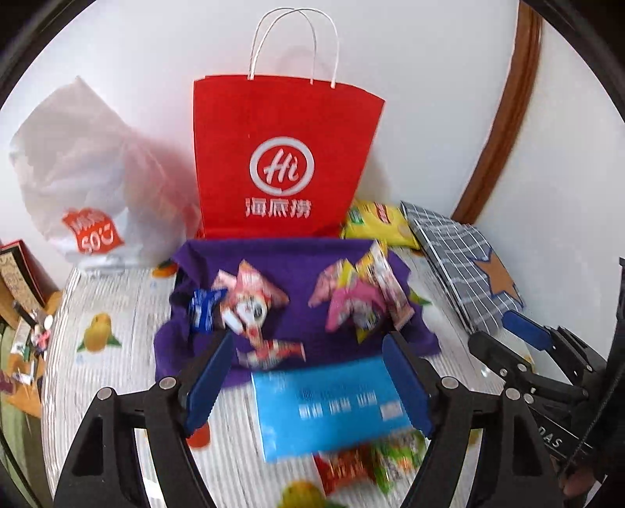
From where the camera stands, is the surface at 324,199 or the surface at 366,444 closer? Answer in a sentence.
The surface at 366,444 is the nearer one.
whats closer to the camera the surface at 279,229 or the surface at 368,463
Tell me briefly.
The surface at 368,463.
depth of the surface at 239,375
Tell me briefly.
Somewhere near 22.8 cm.
